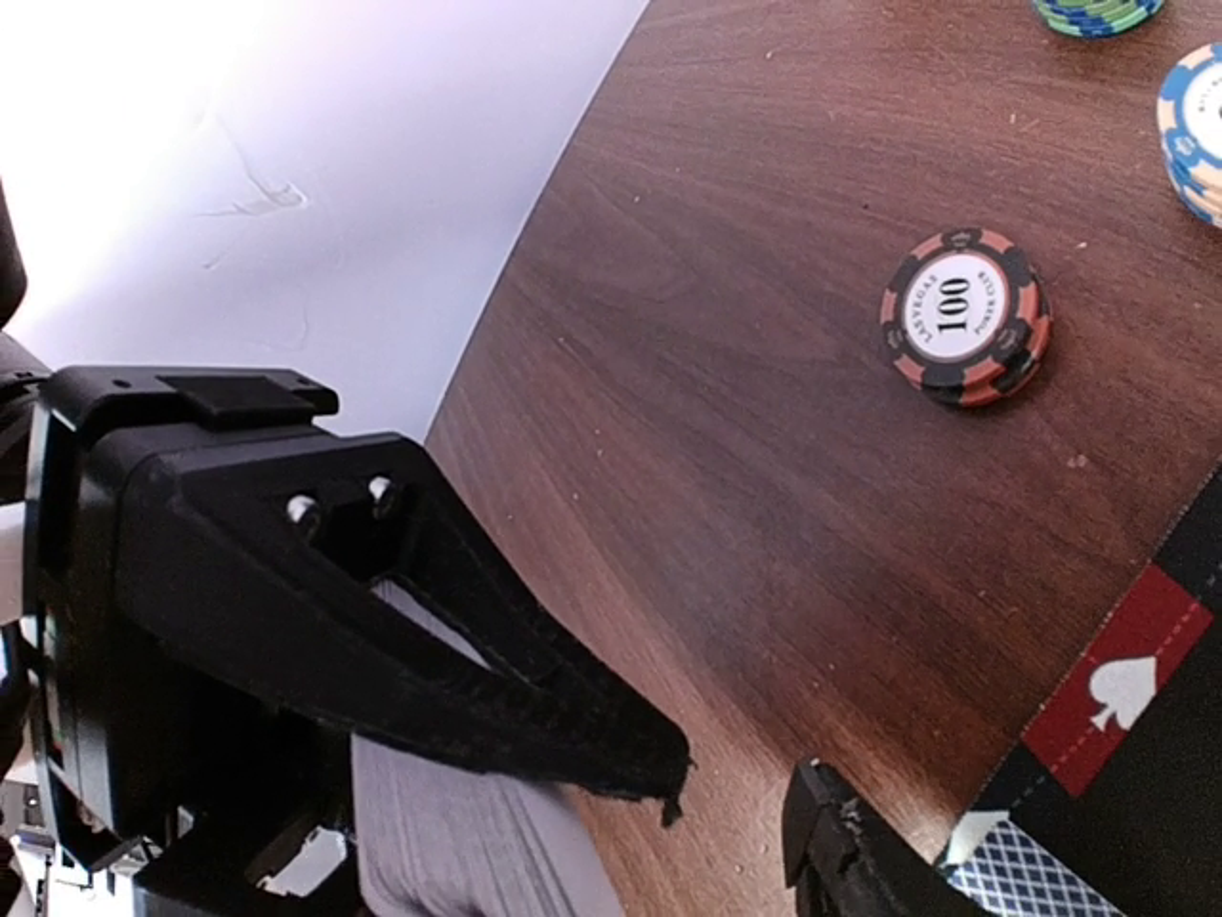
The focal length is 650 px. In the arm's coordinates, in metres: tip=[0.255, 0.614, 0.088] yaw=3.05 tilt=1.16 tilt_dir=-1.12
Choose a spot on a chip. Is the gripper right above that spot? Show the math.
Chip: at (965, 314)
Going straight down, the gripper lands at: (858, 774)
Error right in the image ≈ 0.054 m
Error up in the image ≈ 0.090 m
Image right, in the arm's axes = (cos(yaw), sin(yaw)) = (cos(3.05), sin(3.05)) = (-0.996, 0.091)
Image up, in the arm's axes = (-sin(yaw), cos(yaw)) = (-0.091, -0.996)
Move = error right * image right + error up * image up = 0.054 * (-0.996, 0.091) + 0.090 * (-0.091, -0.996) = (-0.062, -0.085) m
New position = tip + move = (0.255, 0.614) + (-0.062, -0.085) = (0.193, 0.529) m
Length of the move = sqrt((-0.062)^2 + (-0.085)^2) = 0.105 m
Lined up (within 0.02 m)? 0.105 >= 0.02, so no
